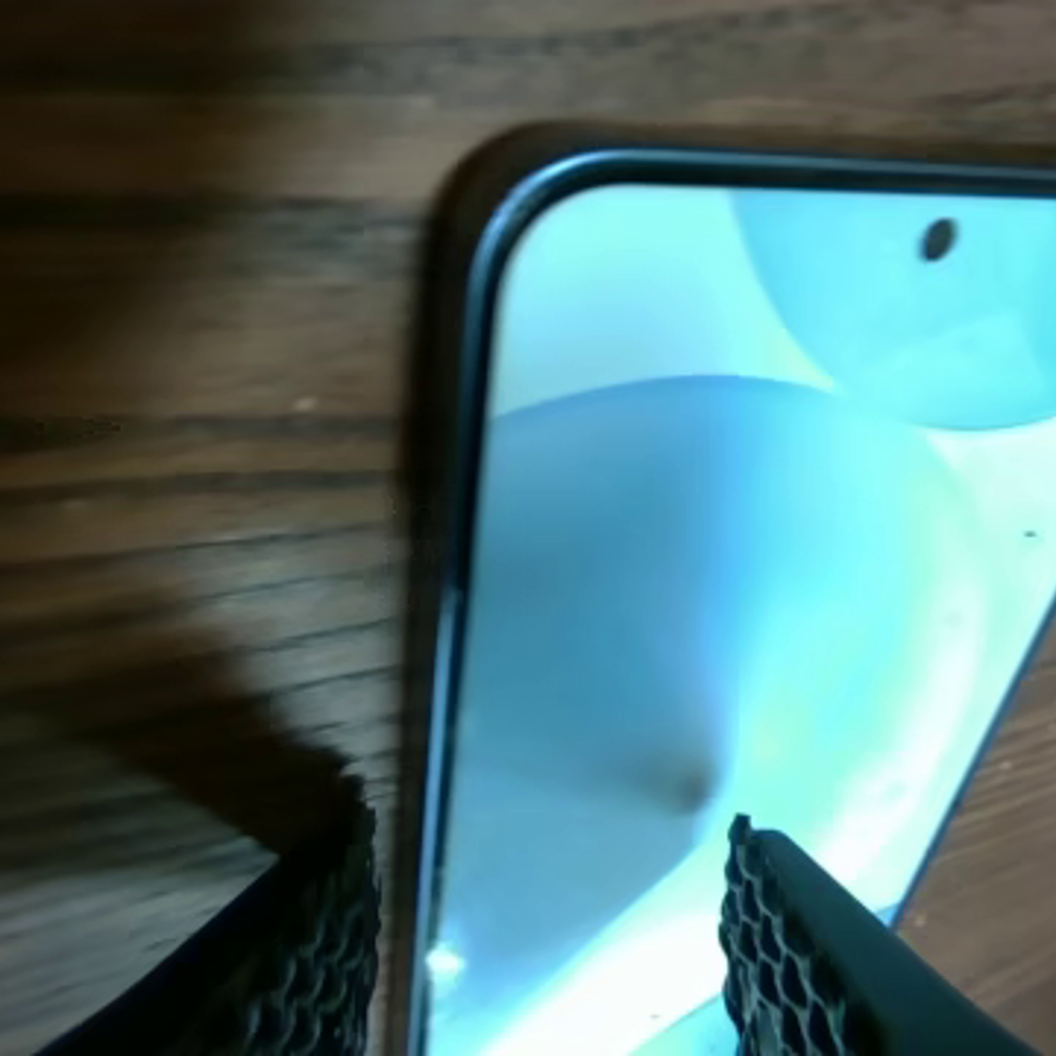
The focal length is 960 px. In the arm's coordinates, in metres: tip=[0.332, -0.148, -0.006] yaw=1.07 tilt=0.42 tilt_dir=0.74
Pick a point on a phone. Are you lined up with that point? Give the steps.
Phone: at (816, 362)
Where the gripper would land: (534, 845)
Error right in the image ≈ 0.024 m
Error up in the image ≈ 0.050 m
Image right, in the arm's axes = (cos(yaw), sin(yaw)) = (cos(1.07), sin(1.07)) = (0.480, 0.877)
Image up, in the arm's axes = (-sin(yaw), cos(yaw)) = (-0.877, 0.480)
Move = error right × image right + error up × image up = 0.024 × (0.480, 0.877) + 0.050 × (-0.877, 0.480) = (-0.032, 0.045) m
Target = tip + move = (0.332, -0.148) + (-0.032, 0.045) = (0.300, -0.103) m
Length of the move = √((-0.032)² + 0.045²) = 0.055 m
Lined up (within 0.02 m)? 0.055 ≥ 0.02, so no
